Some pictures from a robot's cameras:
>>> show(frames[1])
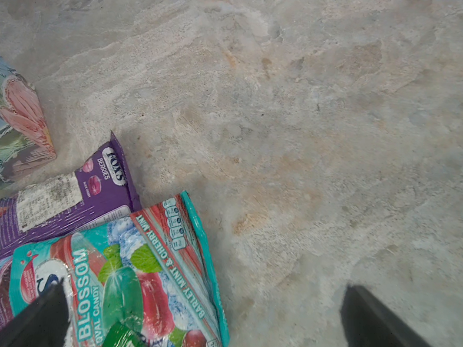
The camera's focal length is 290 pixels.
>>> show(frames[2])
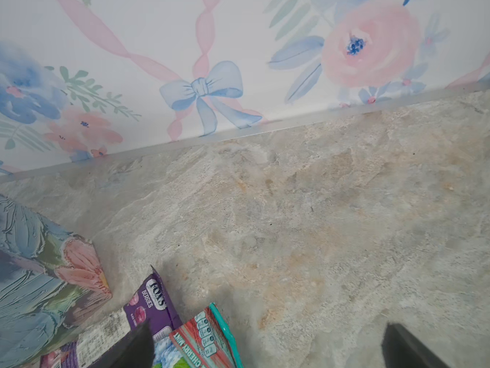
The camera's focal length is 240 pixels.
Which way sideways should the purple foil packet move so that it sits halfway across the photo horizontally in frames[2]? right
